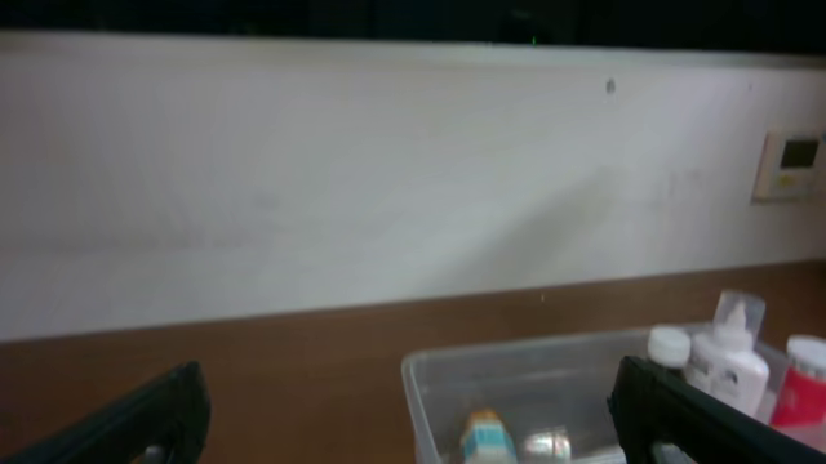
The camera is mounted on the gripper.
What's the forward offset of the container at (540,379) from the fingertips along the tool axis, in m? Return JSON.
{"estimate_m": 0.201}
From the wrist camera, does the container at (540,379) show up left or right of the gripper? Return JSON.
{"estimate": "right"}
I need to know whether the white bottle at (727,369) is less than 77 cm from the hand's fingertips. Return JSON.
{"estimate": true}
